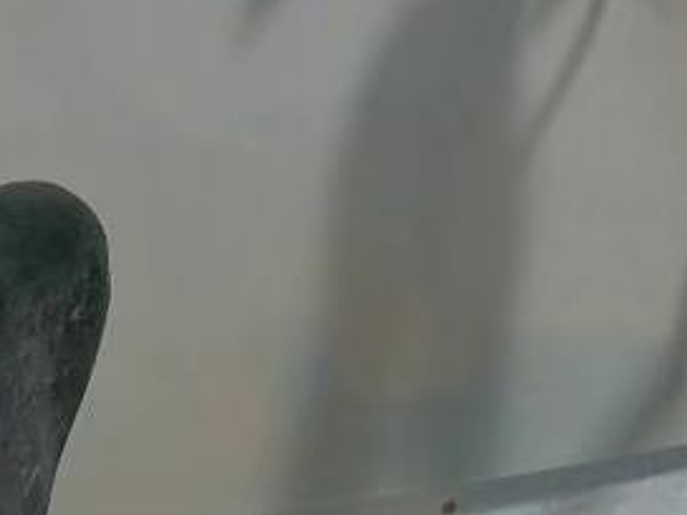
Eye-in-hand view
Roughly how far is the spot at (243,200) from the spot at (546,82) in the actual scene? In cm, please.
7.3 centimetres.
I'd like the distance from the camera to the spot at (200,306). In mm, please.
222 millimetres.
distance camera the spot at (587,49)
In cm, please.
22.9 centimetres.
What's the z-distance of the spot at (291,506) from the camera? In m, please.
0.252 metres.
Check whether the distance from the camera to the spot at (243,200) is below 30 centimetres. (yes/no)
Yes.
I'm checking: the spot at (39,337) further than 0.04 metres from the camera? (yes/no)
Yes.
